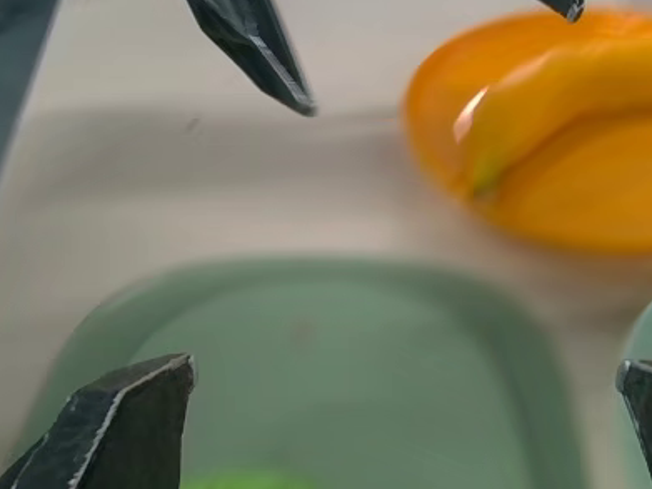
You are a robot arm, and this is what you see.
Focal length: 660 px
> Estimate the real-world distance between the banana located at (594, 84) and the spot at (39, 374). (Unit: inches) Return JSON.
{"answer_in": 11.5}
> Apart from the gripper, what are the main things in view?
Orange dish, yellow banana-like item, green tray-like objects, pale surface
> Give me the range from the camera to the banana located at (594, 84). (Unit: inches) Return JSON.
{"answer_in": 13.1}
> What distance separates the spot at (524, 207) from the spot at (205, 122) (inches)? Return JSON.
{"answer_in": 7.3}
> Which is nearest the camera out of the spot at (39, 374) and the spot at (17, 129)? Return JSON.
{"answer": "spot at (39, 374)"}
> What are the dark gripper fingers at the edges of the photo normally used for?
Grasping and holding objects
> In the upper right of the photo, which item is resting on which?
A yellow, elongated item resembling a banana is resting on an orange dish.
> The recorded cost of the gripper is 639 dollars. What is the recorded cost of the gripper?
639 dollars
